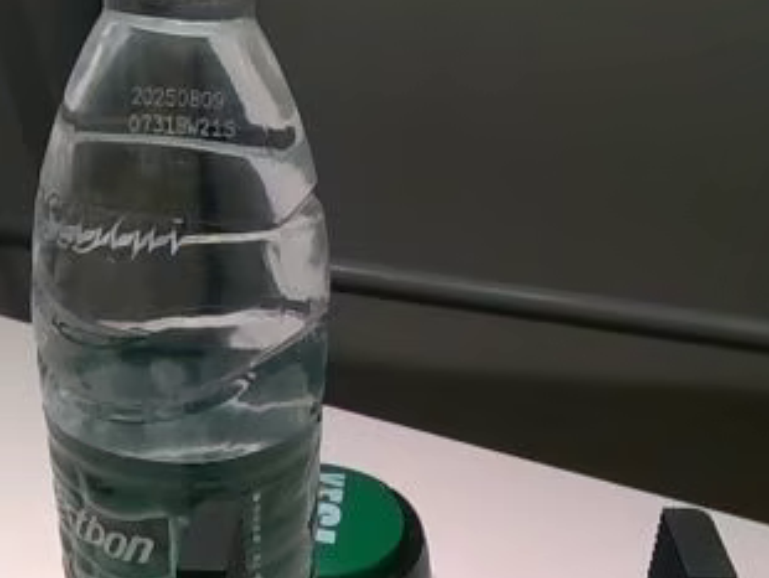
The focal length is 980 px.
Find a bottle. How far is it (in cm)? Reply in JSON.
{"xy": [177, 229], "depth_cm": 16.5}
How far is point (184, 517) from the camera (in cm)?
18.8
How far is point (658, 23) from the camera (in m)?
0.74
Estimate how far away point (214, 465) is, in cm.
18.4
